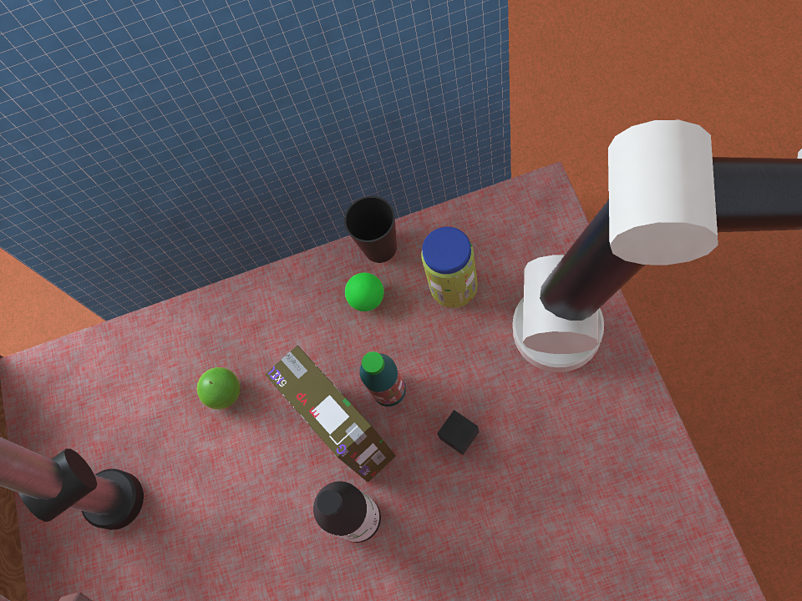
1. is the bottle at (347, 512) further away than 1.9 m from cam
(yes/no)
No.
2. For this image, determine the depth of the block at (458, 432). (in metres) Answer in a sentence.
The block at (458, 432) lies at roughly 1.17 m from the camera.
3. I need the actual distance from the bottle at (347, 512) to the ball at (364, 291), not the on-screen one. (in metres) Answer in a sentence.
The segment joining the bottle at (347, 512) and the ball at (364, 291) has a length of 0.36 m.
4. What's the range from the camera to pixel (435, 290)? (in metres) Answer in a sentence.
In this image, the depth of pixel (435, 290) is roughly 1.23 m.
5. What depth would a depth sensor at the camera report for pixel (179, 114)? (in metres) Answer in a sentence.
The camera sees pixel (179, 114) at a depth of 1.37 m.
